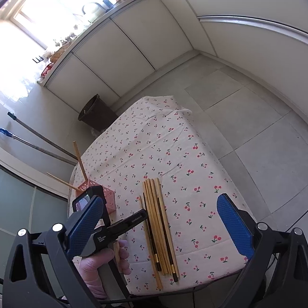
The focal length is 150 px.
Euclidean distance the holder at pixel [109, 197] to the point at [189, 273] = 30.1 cm.
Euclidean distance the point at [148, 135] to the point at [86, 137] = 93.7 cm.
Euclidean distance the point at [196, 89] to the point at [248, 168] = 62.3 cm.
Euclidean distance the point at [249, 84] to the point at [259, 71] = 16.8 cm.
